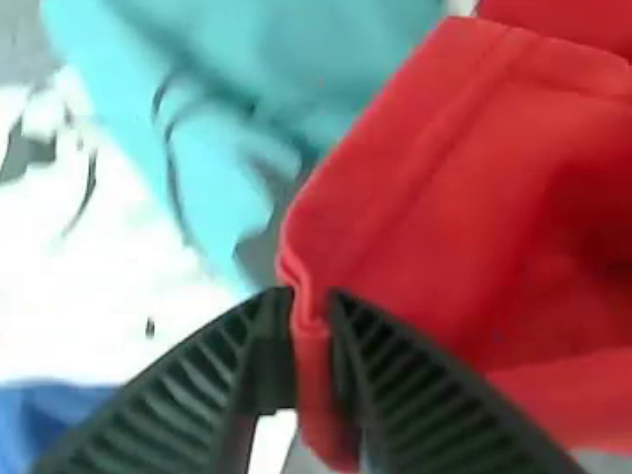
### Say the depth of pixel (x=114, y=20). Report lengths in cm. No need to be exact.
22

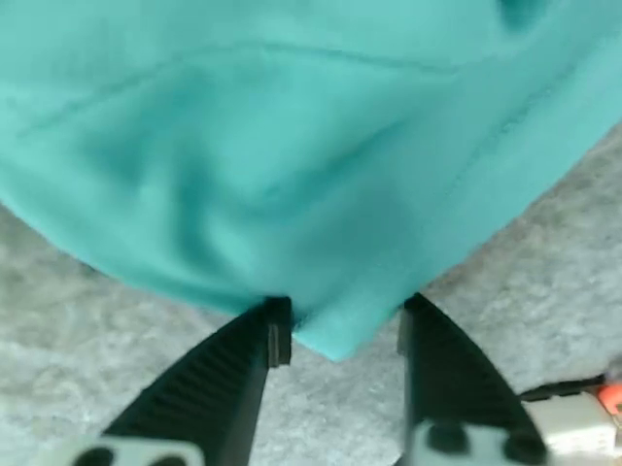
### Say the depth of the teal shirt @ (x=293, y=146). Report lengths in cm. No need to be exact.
9

